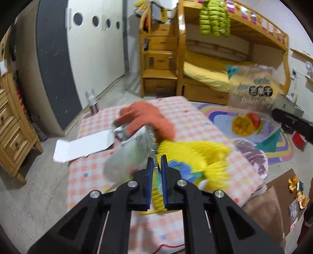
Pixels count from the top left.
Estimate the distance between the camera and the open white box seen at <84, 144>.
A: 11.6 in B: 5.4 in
A
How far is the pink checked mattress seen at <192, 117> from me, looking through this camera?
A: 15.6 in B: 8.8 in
A
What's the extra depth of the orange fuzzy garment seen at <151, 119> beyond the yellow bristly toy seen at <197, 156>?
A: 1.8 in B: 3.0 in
A
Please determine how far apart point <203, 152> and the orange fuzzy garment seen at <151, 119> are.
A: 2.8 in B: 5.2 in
B
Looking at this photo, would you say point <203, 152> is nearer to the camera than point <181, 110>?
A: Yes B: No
A
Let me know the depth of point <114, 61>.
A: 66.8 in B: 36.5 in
A
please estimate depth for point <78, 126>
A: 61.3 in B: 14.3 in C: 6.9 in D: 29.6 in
B
